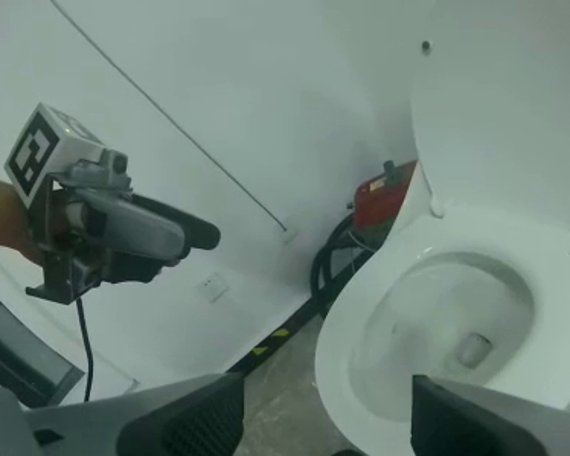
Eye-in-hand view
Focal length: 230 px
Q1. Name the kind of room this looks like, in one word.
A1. Bathroom

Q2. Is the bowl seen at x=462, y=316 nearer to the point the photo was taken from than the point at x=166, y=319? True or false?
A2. True.

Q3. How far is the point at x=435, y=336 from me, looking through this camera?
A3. About 39 centimetres.

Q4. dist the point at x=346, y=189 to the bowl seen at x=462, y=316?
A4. About 67 centimetres.

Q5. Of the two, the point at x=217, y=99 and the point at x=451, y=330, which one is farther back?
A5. The point at x=217, y=99.

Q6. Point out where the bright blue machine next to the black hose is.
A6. The machine next to the black hose is red, not blue, and it is by the wall behind the toilet.

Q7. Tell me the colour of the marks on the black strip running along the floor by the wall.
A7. Yellow

